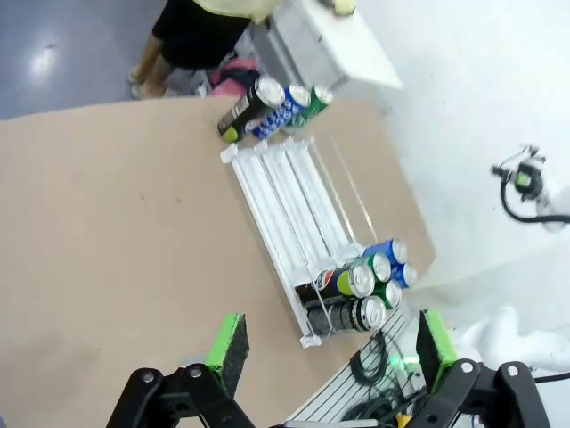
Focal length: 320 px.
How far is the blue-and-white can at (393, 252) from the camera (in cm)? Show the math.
Real size ≈ 6.7 cm
Edges: (374, 245), (406, 257)
Size in the image = √((406 − 374)² + (257 − 245)²) = 34 px
Depth = focal length × real size / size in the image = 320 × 6.7 / 34 = 63.1 cm
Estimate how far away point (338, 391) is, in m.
0.761
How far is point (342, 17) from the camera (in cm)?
122.5
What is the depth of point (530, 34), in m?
1.159
